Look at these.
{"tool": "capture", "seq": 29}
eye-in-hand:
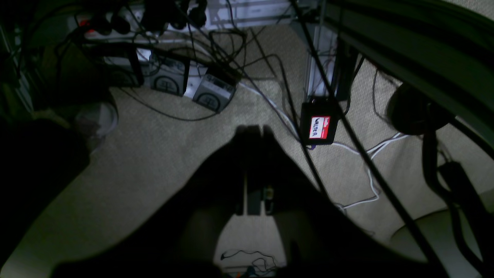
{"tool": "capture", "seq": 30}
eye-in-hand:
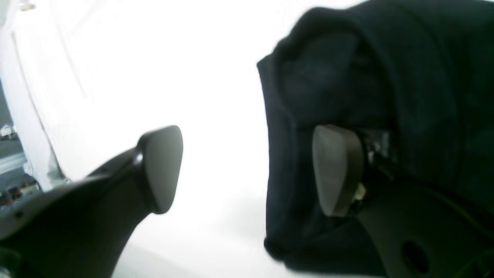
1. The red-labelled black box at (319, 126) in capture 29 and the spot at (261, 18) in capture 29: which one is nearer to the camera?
spot at (261, 18) in capture 29
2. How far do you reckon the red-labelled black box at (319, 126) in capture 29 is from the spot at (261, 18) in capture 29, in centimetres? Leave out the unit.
30.7
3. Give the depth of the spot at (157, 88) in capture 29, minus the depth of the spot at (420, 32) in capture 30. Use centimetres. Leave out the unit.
52.3
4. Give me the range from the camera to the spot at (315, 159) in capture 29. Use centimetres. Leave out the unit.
87.6
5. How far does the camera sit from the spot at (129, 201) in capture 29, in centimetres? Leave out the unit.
103.6
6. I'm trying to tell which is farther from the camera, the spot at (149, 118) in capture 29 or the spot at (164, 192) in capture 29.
spot at (164, 192) in capture 29
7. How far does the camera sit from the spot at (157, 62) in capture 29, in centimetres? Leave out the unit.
57.5
